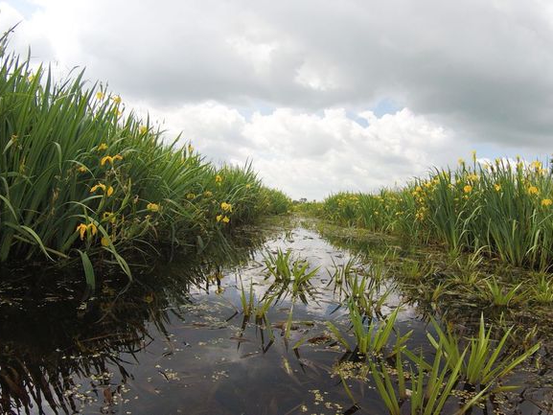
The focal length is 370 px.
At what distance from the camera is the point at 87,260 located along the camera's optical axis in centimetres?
225

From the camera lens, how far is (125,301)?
2273 mm

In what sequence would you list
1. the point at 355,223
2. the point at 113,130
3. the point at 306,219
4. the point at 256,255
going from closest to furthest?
the point at 113,130 < the point at 256,255 < the point at 355,223 < the point at 306,219

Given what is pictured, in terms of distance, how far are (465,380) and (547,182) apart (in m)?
3.64

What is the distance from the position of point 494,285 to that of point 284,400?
2150 mm

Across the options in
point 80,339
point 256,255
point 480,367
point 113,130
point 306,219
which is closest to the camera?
point 480,367

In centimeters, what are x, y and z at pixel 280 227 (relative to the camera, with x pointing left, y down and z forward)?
(-10, 42, 781)

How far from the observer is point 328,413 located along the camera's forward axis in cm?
126

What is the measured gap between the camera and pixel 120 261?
2.45m

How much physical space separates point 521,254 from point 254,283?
3095mm

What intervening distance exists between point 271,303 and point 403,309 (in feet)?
2.94

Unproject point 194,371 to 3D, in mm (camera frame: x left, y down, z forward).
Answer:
(325, 656, 1520)

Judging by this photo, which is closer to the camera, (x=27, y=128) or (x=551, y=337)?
(x=551, y=337)

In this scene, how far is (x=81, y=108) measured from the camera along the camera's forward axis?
2.81 meters

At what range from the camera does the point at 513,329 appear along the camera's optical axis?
2.04m

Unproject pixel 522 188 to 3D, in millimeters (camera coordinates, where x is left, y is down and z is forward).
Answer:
(-2925, -227, 4164)

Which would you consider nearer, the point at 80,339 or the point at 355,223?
the point at 80,339

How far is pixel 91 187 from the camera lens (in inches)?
111

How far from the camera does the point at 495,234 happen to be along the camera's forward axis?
13.8 feet

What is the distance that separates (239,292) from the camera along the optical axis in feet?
8.94

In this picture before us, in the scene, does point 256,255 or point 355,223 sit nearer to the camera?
point 256,255

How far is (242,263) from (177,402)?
2519 mm

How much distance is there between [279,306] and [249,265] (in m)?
1.32
